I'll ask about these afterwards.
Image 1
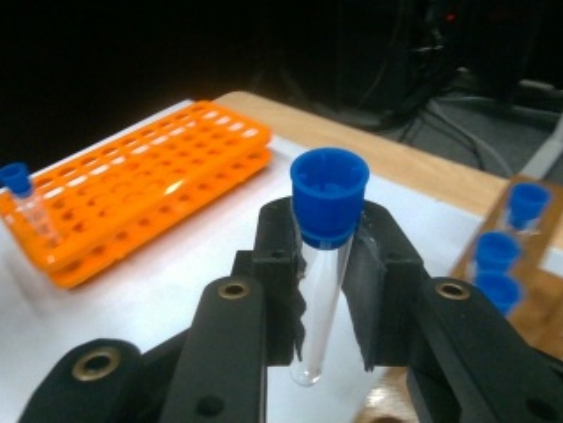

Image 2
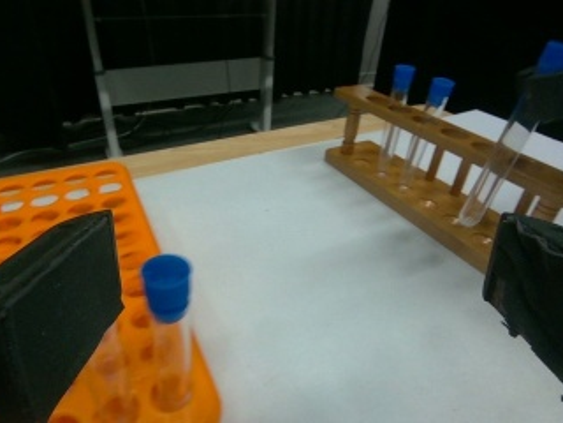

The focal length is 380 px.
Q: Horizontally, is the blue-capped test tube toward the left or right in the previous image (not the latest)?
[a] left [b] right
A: a
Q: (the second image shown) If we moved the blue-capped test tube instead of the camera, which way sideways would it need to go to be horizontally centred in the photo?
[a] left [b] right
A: a
